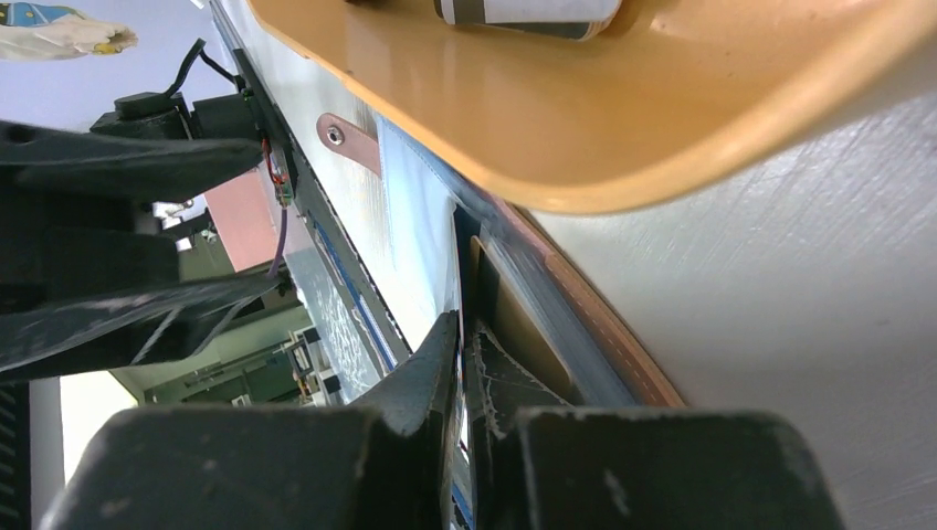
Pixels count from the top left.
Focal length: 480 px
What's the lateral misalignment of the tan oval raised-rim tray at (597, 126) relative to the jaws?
0.7 inches to the right

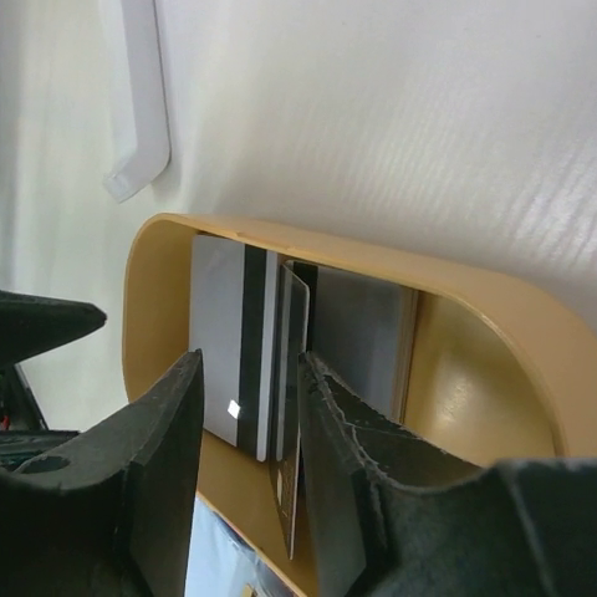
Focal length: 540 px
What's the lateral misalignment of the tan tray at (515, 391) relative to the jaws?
2.8 inches to the right

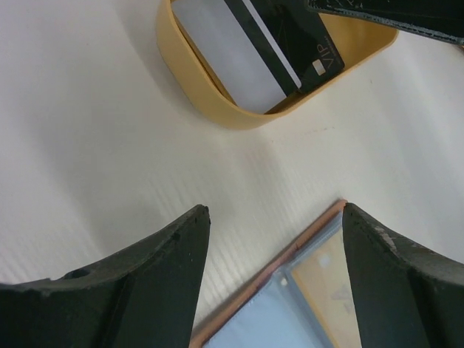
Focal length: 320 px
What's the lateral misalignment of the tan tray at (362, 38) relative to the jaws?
2.9 inches to the right

